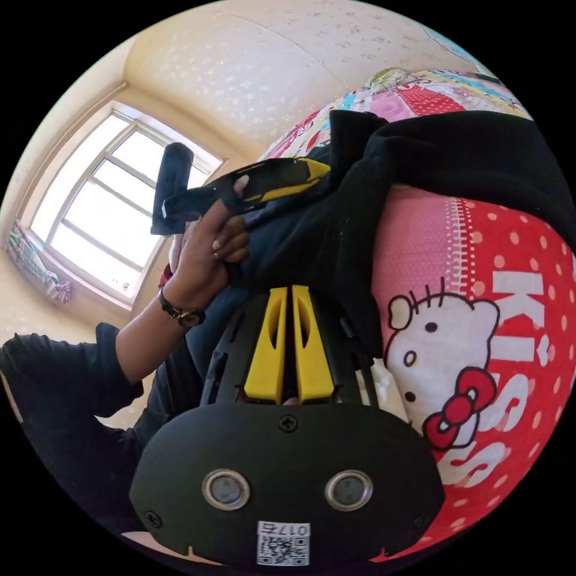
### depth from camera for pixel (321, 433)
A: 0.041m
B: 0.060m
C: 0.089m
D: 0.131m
A: 0.041m

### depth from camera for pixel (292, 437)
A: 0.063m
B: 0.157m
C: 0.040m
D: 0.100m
C: 0.040m

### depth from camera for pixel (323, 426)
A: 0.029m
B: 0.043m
B: 0.043m

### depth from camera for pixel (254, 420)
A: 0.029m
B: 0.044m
B: 0.044m

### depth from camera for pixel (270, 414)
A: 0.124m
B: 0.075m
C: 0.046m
C: 0.046m

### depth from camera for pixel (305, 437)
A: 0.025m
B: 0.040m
B: 0.040m

